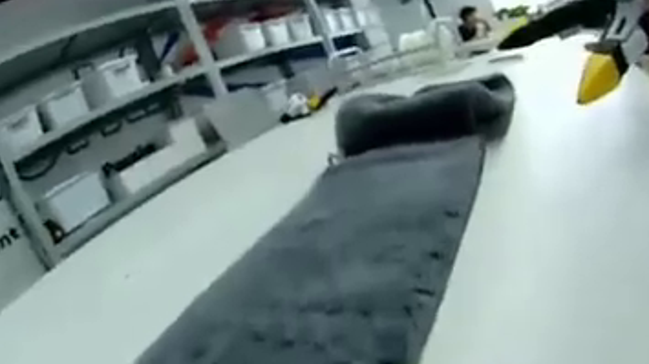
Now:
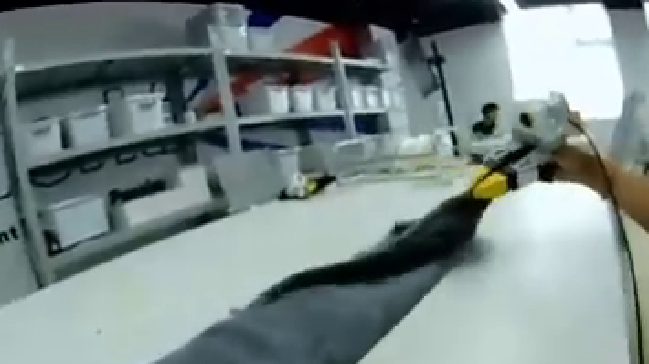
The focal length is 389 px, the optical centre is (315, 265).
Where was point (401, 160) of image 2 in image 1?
[401, 57]
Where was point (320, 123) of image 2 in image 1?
[300, 53]
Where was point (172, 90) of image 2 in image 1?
[143, 51]
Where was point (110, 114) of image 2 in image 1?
[85, 88]
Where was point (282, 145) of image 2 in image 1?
[266, 82]
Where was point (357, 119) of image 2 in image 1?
[336, 43]
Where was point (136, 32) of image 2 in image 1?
[92, 5]
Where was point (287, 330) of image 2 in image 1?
[372, 197]
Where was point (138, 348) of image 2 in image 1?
[182, 273]
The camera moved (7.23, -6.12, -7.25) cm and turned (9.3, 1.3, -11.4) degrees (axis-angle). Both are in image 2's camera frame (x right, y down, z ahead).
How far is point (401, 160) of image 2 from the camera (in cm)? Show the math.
Match in image 1: (401, 57)
Lens distortion: too large to triangulate
Estimated depth ≈ 123.9 cm
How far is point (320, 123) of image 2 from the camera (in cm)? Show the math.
Match in image 1: (300, 53)
Lens distortion: too large to triangulate
Estimated depth ≈ 410.8 cm
